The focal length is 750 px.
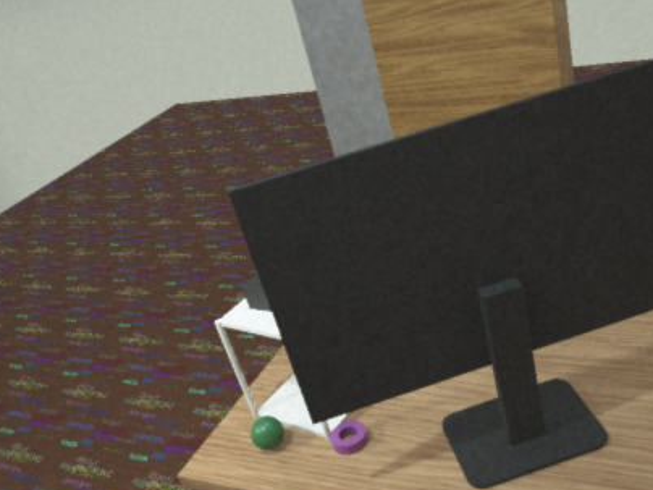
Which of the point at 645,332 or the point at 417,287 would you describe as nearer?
the point at 417,287

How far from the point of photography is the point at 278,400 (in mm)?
1354

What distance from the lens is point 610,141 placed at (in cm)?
94.1

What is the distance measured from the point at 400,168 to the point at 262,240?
188 millimetres

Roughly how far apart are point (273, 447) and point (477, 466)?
0.34 metres

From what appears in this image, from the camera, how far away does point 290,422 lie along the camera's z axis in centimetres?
128.9

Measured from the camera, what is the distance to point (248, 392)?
1313mm

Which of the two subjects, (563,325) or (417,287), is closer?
(417,287)

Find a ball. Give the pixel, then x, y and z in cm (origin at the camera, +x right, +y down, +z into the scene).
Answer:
(267, 432), at (-9.7, 30.7, 122.3)

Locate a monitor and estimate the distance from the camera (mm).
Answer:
(484, 256), 981 mm

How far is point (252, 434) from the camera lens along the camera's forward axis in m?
1.23

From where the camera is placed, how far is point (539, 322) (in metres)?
1.04

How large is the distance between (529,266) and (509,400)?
20.4 cm

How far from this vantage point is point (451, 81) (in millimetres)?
2883

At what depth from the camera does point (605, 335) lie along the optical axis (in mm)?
1276

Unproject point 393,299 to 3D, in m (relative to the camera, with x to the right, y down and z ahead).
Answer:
(0.089, 0.073, 0.986)

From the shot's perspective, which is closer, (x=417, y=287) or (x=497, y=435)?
(x=417, y=287)

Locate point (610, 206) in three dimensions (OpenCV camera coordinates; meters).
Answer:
(0.378, -0.052, 0.981)

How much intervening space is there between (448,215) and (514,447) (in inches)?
15.37
